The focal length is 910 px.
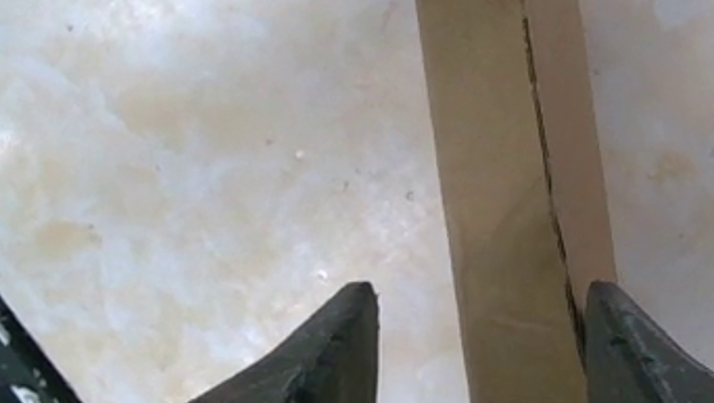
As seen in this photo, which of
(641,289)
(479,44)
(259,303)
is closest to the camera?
(479,44)

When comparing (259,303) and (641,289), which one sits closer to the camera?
(641,289)

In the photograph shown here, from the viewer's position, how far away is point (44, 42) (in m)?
0.339

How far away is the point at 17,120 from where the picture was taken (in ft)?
1.117

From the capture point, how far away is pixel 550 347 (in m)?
0.169

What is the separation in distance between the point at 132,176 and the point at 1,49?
6.7 centimetres

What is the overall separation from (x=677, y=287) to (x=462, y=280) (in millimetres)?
145

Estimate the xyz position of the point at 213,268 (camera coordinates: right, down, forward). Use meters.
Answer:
(-0.048, 0.023, 0.326)

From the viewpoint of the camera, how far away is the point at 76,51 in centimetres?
33.7

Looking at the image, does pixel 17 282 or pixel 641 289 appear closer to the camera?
pixel 641 289

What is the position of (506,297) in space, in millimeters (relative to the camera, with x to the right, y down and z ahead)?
(29, 19, 174)

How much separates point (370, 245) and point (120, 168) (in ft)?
0.304

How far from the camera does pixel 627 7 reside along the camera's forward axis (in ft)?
0.981

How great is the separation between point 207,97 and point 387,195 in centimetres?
7.2

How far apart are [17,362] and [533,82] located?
23.9cm

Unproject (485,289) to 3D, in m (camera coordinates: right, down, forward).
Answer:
(0.026, 0.017, 0.176)

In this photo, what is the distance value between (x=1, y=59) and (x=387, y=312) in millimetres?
164

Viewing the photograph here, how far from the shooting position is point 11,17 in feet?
1.122

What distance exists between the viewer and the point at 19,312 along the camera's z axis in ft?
1.112

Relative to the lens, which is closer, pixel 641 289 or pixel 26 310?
pixel 641 289

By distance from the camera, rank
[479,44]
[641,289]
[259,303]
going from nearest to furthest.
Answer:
[479,44]
[641,289]
[259,303]

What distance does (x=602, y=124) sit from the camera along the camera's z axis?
0.300 m

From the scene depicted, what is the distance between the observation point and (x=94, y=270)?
33.4 cm
